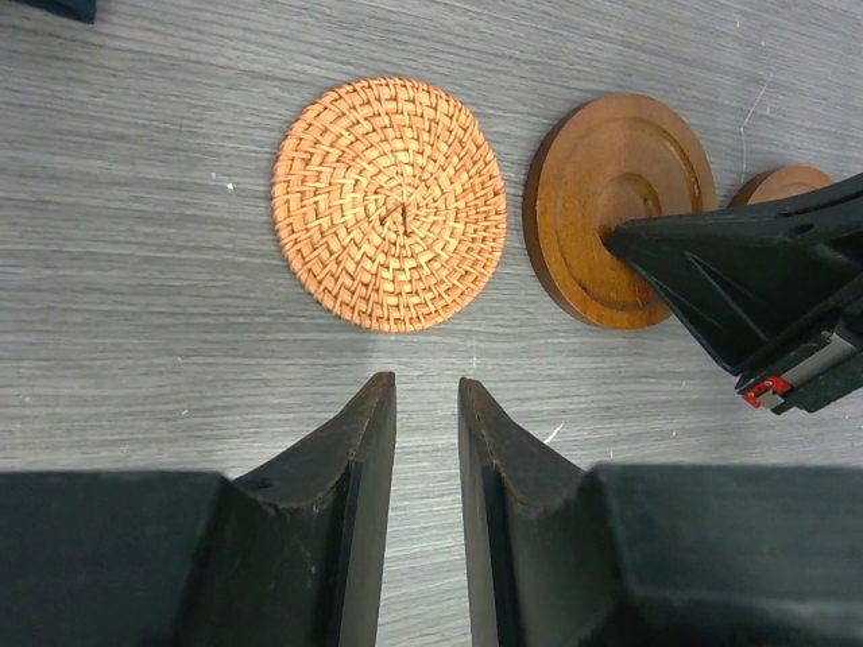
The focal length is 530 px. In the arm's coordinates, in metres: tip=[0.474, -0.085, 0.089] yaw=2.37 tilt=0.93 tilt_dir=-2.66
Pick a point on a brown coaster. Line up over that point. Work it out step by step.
Brown coaster: pixel (789, 181)
Where the gripper would land: (358, 363)
Error right in the picture ≈ 0.235 m
Error up in the picture ≈ 0.096 m
Picture right, in the arm's axes = (cos(yaw), sin(yaw)) = (cos(2.37), sin(2.37)) = (-0.717, 0.697)
Picture up, in the arm's axes = (-sin(yaw), cos(yaw)) = (-0.697, -0.717)
Move = error right × picture right + error up × picture up = 0.235 × (-0.717, 0.697) + 0.096 × (-0.697, -0.717) = (-0.235, 0.095) m
Goal = tip + move = (0.474, -0.085) + (-0.235, 0.095) = (0.239, 0.010) m
Length of the move = √((-0.235)² + 0.095²) = 0.253 m
Lined up to begin with (within 0.02 m)? 0.253 ≥ 0.02, so no
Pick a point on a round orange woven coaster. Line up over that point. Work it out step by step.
Round orange woven coaster: pixel (391, 201)
Where the gripper would land: (358, 363)
Error right in the picture ≈ 0.010 m
Error up in the picture ≈ 0.064 m
Picture right, in the arm's axes = (cos(yaw), sin(yaw)) = (cos(2.37), sin(2.37)) = (-0.717, 0.697)
Picture up, in the arm's axes = (-sin(yaw), cos(yaw)) = (-0.697, -0.717)
Move = error right × picture right + error up × picture up = 0.010 × (-0.717, 0.697) + 0.064 × (-0.697, -0.717) = (-0.052, -0.039) m
Goal = tip + move = (0.474, -0.085) + (-0.052, -0.039) = (0.422, -0.124) m
Length of the move = √((-0.052)² + (-0.039)²) = 0.065 m
Lined up to begin with (within 0.02 m)? 0.065 ≥ 0.02, so no
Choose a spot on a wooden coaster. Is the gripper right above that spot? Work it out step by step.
Wooden coaster: pixel (622, 161)
Where the gripper would land: (358, 363)
Error right in the picture ≈ 0.119 m
Error up in the picture ≈ 0.092 m
Picture right, in the arm's axes = (cos(yaw), sin(yaw)) = (cos(2.37), sin(2.37)) = (-0.717, 0.697)
Picture up, in the arm's axes = (-sin(yaw), cos(yaw)) = (-0.697, -0.717)
Move = error right × picture right + error up × picture up = 0.119 × (-0.717, 0.697) + 0.092 × (-0.697, -0.717) = (-0.149, 0.017) m
Goal = tip + move = (0.474, -0.085) + (-0.149, 0.017) = (0.325, -0.068) m
Length of the move = √((-0.149)² + 0.017²) = 0.150 m
Lined up (within 0.02 m)? 0.150 ≥ 0.02, so no
